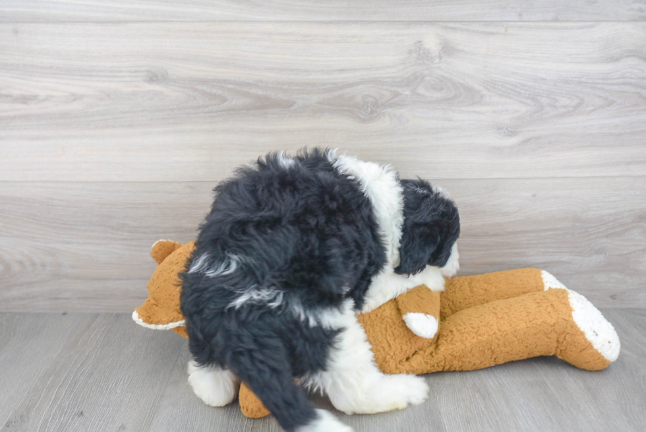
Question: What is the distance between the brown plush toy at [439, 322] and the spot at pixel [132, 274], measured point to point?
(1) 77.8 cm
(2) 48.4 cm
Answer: 2

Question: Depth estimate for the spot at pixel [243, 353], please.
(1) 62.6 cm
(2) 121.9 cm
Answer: 1

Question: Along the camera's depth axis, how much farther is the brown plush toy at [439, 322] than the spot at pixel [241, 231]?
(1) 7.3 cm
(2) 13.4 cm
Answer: 2

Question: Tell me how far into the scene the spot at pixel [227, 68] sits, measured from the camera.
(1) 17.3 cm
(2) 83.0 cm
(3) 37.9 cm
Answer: 2

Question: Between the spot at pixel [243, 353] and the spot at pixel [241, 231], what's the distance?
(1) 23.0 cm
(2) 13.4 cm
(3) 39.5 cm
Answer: 2

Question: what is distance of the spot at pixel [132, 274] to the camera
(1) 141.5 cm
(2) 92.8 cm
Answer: 2

